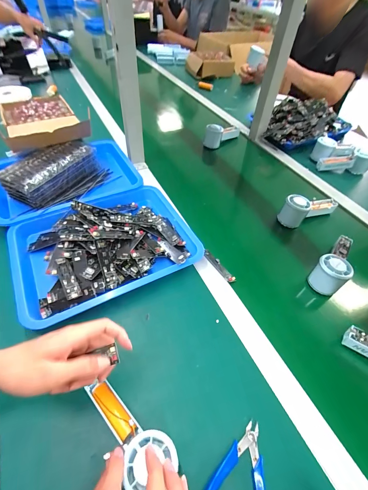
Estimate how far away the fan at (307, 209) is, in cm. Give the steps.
Edges: (277, 221), (331, 198)
Real size ≈ 14.3 cm
Size in pixels = √((331 - 277)² + (221 - 198)²) = 59 px
Focal length ≈ 240 px
Distance from the camera = focal length × real size / size in pixels = 240 × 14.3 / 59 = 58.2 cm
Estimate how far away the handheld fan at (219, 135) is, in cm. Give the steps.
Edges: (204, 135), (239, 135)
Real size ≈ 12.0 cm
Size in pixels = 239 - 204 = 35 px
Distance from the camera = focal length × real size / size in pixels = 240 × 12.0 / 35 = 82.3 cm
